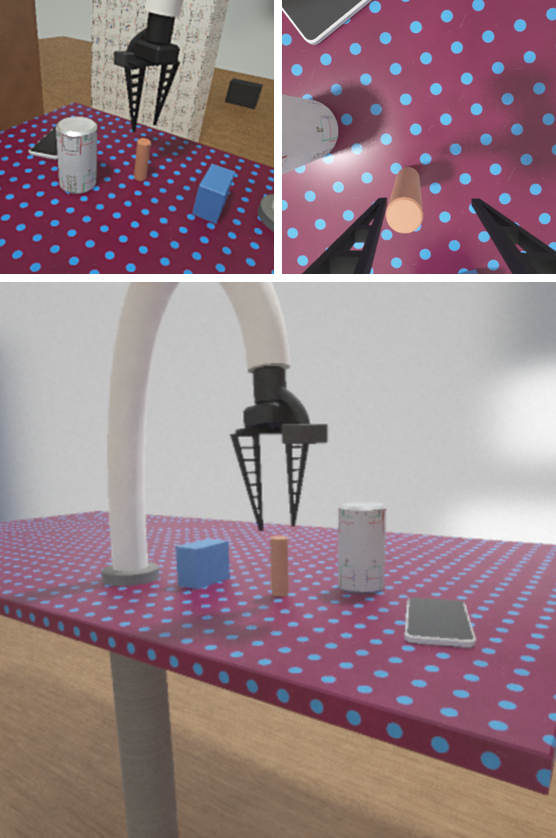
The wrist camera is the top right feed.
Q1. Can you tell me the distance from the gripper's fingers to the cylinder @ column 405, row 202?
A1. roughly 22 millimetres

